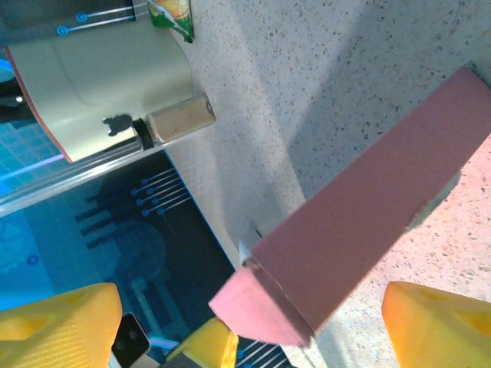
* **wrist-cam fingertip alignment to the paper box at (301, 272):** 0.014 metres right; 0.015 metres up
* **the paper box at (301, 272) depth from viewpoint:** 0.082 metres
